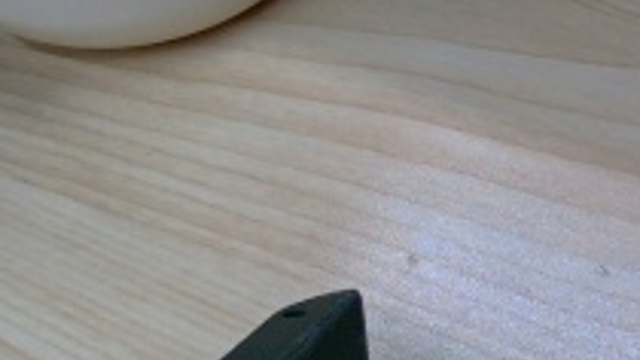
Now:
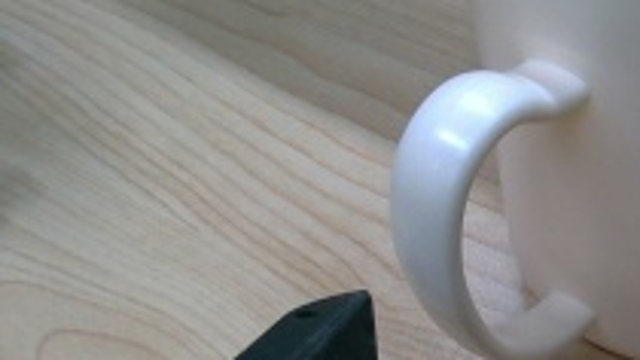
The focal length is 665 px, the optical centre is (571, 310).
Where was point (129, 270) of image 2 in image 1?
out of view
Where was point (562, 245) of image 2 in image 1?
out of view
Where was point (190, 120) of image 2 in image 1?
out of view
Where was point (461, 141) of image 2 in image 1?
out of view
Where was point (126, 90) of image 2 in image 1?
out of view
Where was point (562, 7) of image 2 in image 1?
out of view
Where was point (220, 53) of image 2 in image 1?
out of view
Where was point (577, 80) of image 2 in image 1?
out of view
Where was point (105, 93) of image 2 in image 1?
out of view
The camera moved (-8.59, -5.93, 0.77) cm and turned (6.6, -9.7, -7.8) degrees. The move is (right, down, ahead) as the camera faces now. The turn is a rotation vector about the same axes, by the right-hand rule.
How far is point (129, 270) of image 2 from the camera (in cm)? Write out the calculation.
In image 1: out of view, so can't triangulate
Depth ≈ 17.8 cm
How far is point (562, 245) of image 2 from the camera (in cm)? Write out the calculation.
In image 1: out of view, so can't triangulate
Depth ≈ 12.5 cm
